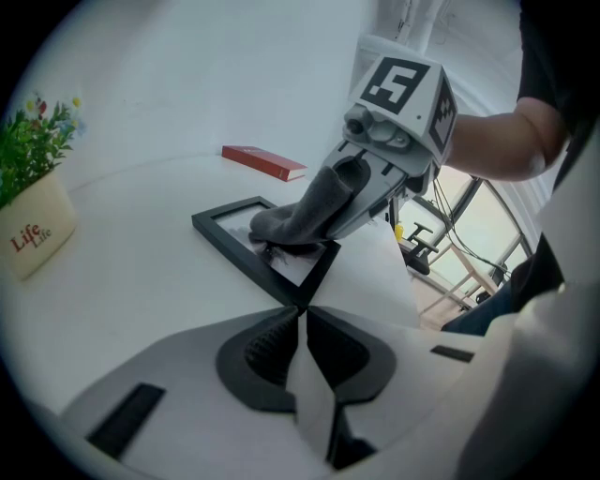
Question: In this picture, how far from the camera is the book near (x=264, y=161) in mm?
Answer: 364 mm.

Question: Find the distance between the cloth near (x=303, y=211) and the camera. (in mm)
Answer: 119 mm.

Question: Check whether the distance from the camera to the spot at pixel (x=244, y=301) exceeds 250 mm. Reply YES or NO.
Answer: NO.

